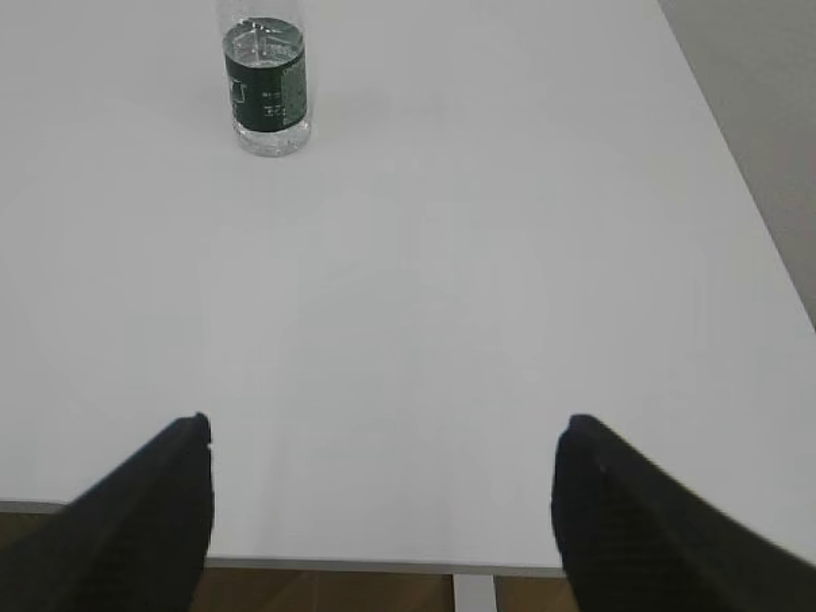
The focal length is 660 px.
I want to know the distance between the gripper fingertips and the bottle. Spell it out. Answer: Thirty-nine centimetres
